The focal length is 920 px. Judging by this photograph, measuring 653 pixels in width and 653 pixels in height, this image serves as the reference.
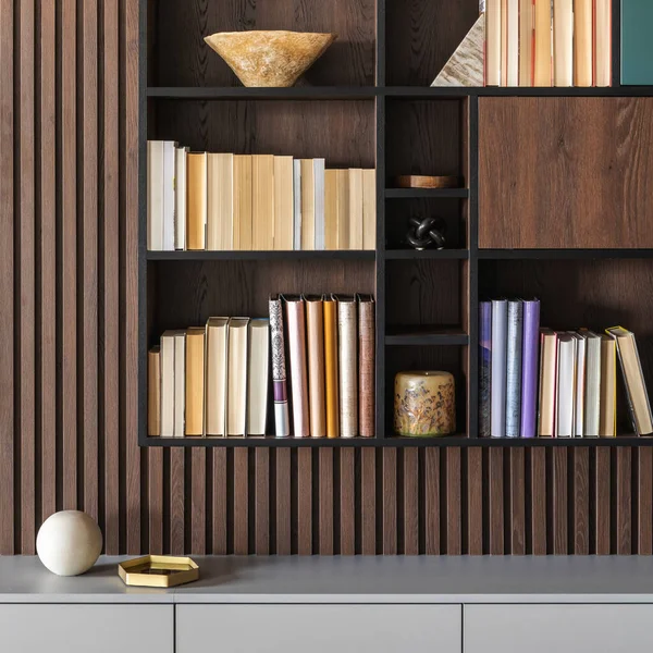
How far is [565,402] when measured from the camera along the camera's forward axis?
2.20m

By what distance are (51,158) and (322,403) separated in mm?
910

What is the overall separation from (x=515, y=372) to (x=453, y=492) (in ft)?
1.25

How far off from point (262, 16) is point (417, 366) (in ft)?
3.23

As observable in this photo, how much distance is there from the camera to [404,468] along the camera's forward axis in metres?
2.36

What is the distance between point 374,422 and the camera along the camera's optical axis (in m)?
2.21

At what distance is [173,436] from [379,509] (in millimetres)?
566

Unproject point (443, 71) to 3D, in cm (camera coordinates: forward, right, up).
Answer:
(218, 28, 61)

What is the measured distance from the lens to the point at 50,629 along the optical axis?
6.71ft

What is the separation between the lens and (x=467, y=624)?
205 cm

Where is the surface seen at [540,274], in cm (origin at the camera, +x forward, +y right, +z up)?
(238, 55, 13)

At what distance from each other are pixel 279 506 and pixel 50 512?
0.58 meters

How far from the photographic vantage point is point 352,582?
2.13 m

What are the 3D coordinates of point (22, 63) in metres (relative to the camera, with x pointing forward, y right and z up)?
(2.28, -0.75, 0.65)

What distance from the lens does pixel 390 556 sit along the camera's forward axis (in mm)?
2342

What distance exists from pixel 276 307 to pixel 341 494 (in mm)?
523

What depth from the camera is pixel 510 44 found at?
2158mm

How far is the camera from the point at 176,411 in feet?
7.31
